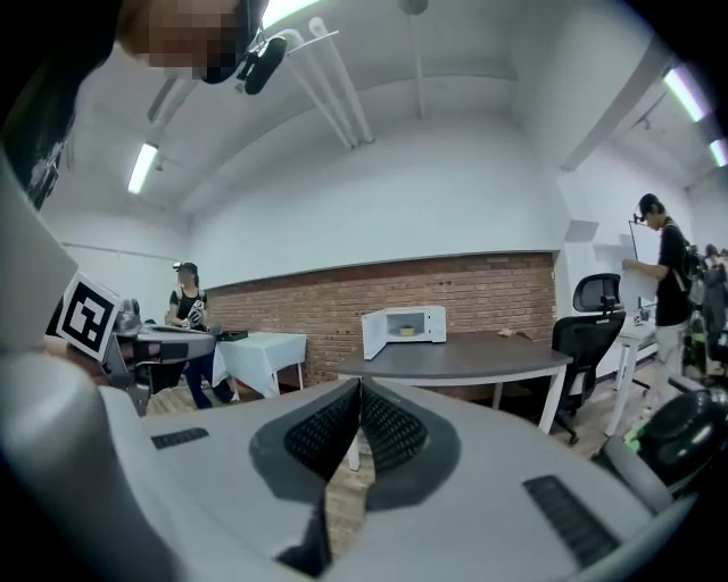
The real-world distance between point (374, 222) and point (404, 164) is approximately 2.1 feet.
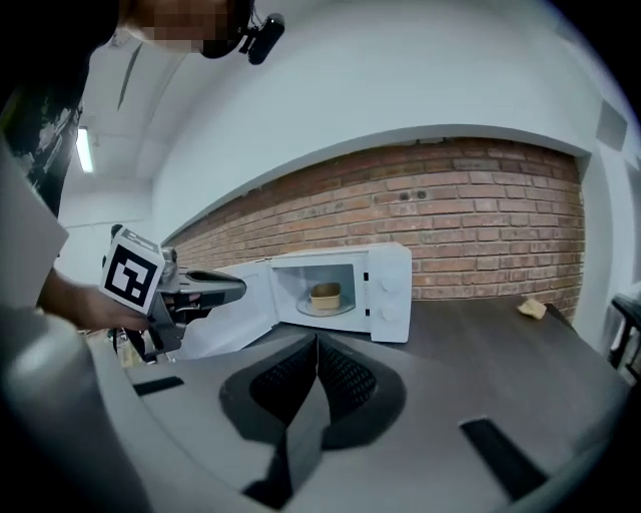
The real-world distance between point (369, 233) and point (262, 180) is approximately 2.0 feet.
